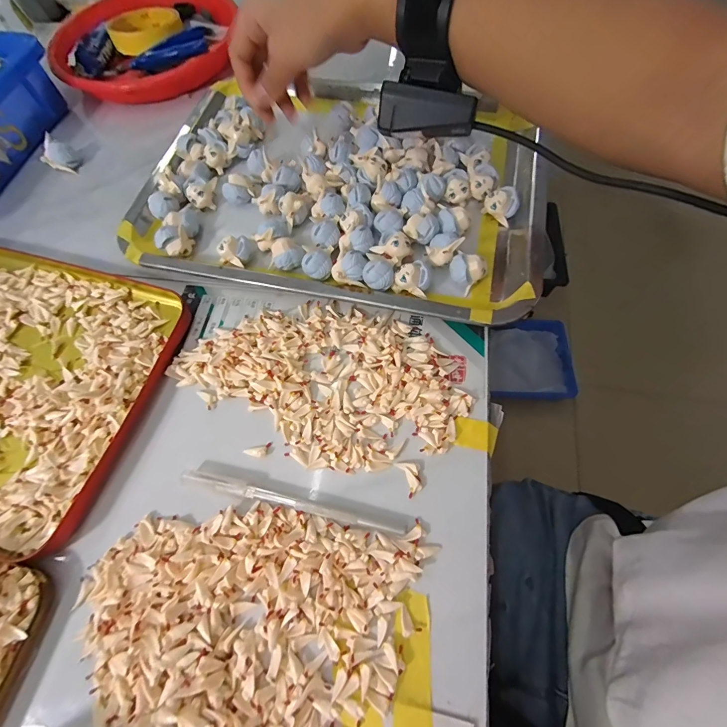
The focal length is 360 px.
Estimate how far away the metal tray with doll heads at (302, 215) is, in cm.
32.0
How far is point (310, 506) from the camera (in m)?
0.22
